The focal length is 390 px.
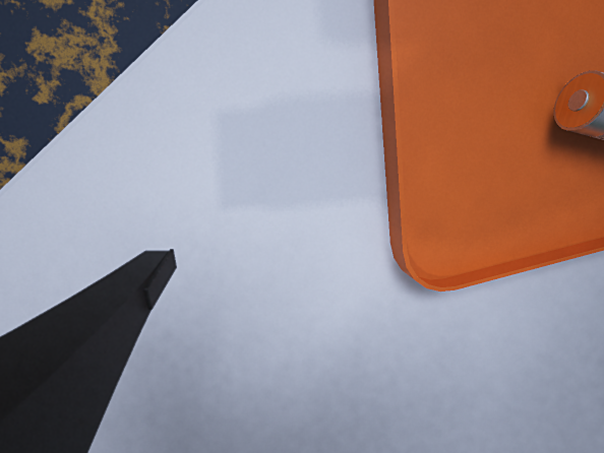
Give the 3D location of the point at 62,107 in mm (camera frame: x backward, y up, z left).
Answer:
(-935, 281, 564)

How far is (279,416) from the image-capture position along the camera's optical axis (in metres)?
0.197

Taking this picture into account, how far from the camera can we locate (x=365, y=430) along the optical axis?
0.214m

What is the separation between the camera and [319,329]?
189 millimetres

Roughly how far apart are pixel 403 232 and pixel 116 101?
124mm

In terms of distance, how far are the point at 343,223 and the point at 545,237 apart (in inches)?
4.49

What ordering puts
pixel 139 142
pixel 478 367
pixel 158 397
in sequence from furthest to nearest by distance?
pixel 478 367
pixel 158 397
pixel 139 142

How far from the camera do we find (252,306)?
17.7cm

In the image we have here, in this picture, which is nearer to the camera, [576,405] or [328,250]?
[328,250]

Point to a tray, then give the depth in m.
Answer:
[498,127], 0.180 m

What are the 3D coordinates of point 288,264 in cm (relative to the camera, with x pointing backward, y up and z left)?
(-17.6, -1.7, 0.6)

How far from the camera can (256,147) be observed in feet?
0.521

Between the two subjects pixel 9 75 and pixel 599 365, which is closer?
pixel 599 365

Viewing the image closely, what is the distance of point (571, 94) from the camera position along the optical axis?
0.176 m

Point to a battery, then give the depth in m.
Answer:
(598,107), 0.163 m

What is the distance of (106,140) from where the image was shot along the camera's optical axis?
5.70 inches

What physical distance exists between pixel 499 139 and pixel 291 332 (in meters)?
0.134

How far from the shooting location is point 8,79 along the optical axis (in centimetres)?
89.6

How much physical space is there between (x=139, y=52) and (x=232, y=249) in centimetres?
95.4
